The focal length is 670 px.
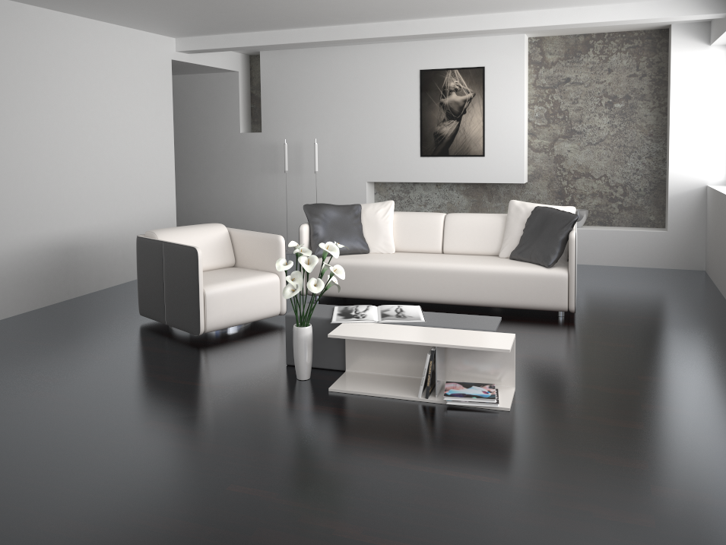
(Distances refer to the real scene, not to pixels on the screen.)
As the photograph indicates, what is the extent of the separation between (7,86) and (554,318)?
4613 mm

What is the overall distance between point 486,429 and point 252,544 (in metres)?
1.30

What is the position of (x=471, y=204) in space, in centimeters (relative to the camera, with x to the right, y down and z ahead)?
(128, -81, 785)

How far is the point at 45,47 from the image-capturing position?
5.41 metres

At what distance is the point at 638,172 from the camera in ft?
23.5

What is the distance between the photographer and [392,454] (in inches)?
119

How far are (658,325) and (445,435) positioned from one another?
8.19 feet

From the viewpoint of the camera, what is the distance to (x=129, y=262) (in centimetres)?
666

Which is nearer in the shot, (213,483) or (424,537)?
(424,537)

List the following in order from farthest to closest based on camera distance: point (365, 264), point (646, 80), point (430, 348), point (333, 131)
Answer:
1. point (333, 131)
2. point (646, 80)
3. point (365, 264)
4. point (430, 348)

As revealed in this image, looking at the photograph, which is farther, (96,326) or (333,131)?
(333,131)

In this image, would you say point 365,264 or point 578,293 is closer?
point 365,264

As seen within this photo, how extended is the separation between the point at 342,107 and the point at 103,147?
9.53 feet

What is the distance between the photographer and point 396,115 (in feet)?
25.2

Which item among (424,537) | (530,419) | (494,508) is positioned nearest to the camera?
(424,537)

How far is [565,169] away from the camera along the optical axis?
7414 millimetres

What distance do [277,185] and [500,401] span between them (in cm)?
544

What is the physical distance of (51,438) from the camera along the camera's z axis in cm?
322

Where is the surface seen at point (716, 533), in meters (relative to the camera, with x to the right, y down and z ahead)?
(1.21, 0.89, 2.43)

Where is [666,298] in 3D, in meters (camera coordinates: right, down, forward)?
(2.57, 0.21, 5.74)

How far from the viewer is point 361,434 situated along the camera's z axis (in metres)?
3.23

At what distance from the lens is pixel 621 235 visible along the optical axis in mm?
7087

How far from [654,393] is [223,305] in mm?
2750
